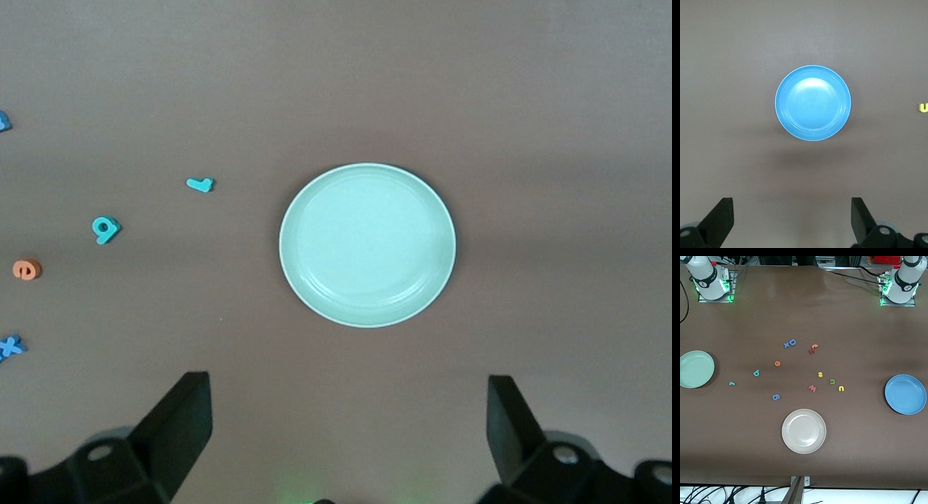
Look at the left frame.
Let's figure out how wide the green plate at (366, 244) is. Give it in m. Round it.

Somewhere near 0.20 meters.

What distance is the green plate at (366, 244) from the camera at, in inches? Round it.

22 inches from the camera.

